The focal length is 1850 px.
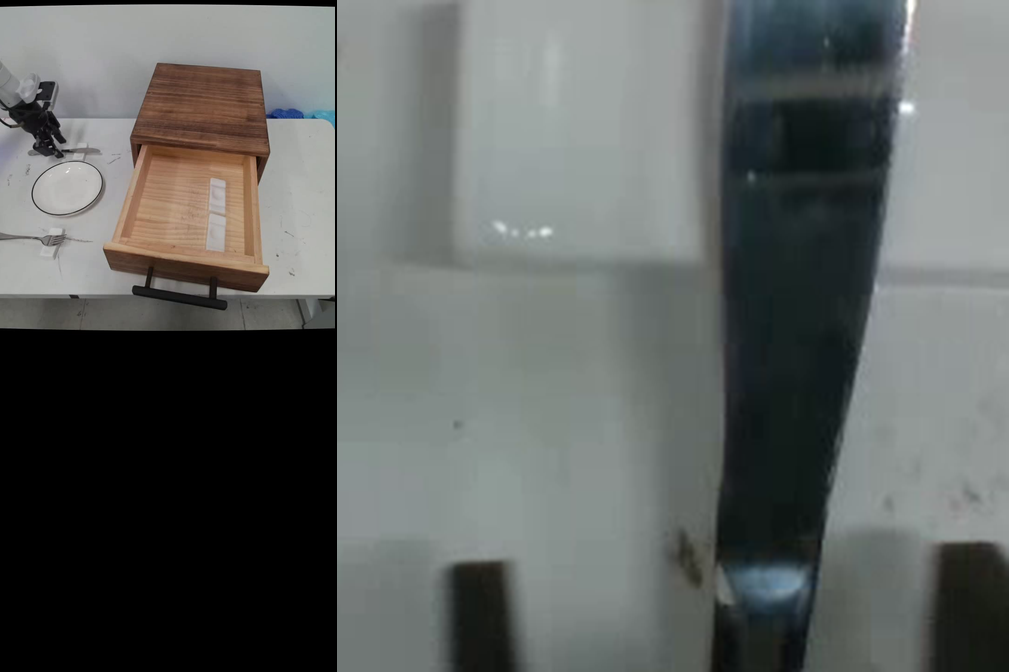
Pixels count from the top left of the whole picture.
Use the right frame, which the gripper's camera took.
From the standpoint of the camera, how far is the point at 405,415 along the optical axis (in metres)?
0.227

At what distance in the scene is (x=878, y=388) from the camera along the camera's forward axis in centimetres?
22.5

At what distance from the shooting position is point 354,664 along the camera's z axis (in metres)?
0.227

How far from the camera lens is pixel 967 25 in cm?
20.9

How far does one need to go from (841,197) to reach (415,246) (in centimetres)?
5.3

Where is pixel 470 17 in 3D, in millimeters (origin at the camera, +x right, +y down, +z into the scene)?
(-23, -37, 213)

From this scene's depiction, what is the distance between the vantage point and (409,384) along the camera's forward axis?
227 millimetres

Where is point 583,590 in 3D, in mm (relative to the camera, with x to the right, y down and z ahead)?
(-11, 31, 227)

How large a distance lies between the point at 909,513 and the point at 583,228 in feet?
0.171

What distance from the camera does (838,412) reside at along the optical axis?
216mm

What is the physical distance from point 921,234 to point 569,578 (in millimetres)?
59

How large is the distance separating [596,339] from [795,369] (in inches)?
1.03

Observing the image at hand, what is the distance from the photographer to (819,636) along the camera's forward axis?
0.226 metres

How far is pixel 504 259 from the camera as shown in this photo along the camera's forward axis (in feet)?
0.705
